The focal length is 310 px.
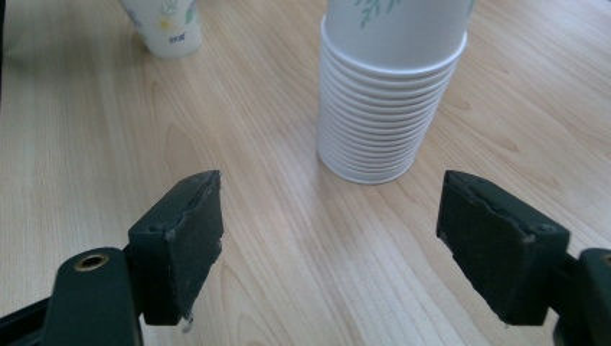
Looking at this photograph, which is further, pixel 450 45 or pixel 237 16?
pixel 237 16

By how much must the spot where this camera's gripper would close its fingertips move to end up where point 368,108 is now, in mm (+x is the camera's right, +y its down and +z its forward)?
(24, -39, 49)

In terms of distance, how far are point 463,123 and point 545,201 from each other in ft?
0.259

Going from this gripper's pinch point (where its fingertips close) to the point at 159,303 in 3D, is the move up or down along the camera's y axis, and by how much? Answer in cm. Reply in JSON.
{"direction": "down", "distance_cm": 2.2}

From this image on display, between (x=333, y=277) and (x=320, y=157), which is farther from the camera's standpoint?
(x=320, y=157)

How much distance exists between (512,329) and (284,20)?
1.060ft

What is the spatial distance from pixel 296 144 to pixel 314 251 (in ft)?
0.278

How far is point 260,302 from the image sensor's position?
0.177 meters

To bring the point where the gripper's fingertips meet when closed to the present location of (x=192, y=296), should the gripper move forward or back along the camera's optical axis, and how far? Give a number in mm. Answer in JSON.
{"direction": "back", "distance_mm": 37}

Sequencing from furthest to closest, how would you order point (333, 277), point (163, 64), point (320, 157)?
point (163, 64) → point (320, 157) → point (333, 277)

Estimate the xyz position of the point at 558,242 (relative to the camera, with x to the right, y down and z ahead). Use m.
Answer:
(0.051, 0.014, 0.062)

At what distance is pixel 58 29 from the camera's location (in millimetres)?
328

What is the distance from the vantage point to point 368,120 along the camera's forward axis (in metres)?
0.168

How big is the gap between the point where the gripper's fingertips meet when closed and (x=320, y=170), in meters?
0.113

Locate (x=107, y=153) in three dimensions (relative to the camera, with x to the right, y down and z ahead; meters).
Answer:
(-0.150, -0.014, 0.237)

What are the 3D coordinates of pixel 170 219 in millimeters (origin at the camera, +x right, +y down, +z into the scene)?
(-29, 10, 69)

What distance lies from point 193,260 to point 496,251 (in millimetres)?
72

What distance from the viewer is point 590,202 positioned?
207 mm

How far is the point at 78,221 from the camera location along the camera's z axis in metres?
0.207

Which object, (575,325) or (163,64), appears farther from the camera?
(163,64)

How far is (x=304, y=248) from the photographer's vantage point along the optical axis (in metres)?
0.193

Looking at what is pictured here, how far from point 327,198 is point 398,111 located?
7.8 centimetres

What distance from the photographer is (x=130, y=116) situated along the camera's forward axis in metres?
0.258

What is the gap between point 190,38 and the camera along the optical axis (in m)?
0.291

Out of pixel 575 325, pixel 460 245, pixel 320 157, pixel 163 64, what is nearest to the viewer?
pixel 575 325

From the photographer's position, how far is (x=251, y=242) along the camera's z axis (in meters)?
0.196

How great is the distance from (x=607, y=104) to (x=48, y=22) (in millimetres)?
541
